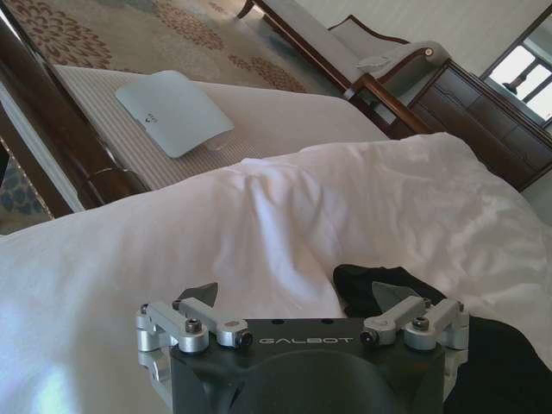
the spot at (384, 30) depth (cm): 326
the spot at (333, 26) vs the spot at (461, 116) closest: spot at (461, 116)
the spot at (306, 53) depth (cm): 308
line length the spot at (309, 74) to the spot at (393, 14) (cm): 96
the spot at (393, 14) camera distance (cm): 319
depth at the spot at (420, 114) (cm): 288
lens-to-spot at (309, 74) distance (cm): 328
